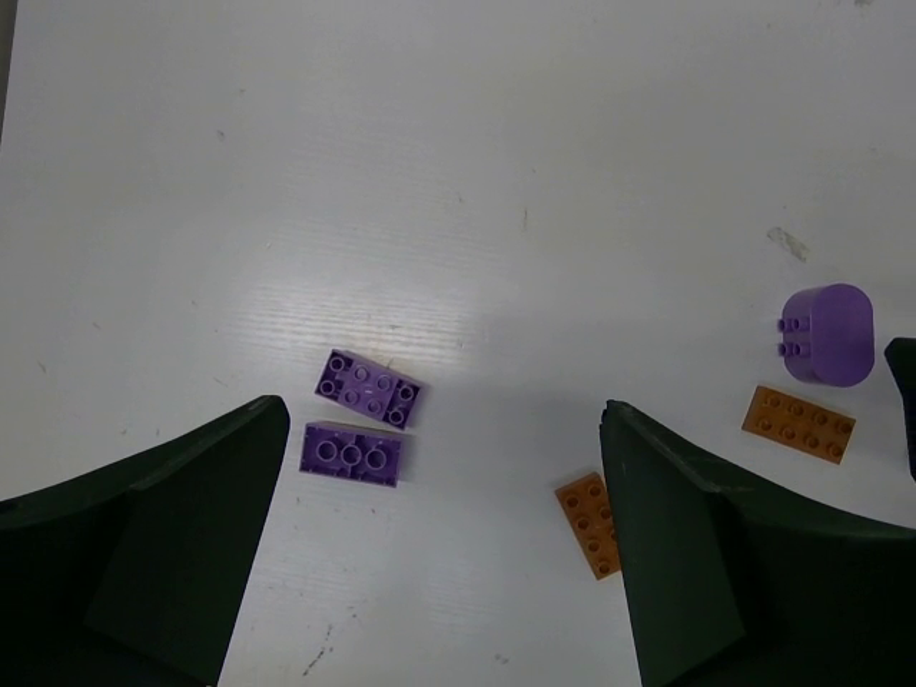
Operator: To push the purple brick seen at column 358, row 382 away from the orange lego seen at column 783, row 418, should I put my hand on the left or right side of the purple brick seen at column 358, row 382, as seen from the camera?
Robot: Right.
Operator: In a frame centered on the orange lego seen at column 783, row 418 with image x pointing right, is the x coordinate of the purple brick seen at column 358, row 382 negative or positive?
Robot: Negative.
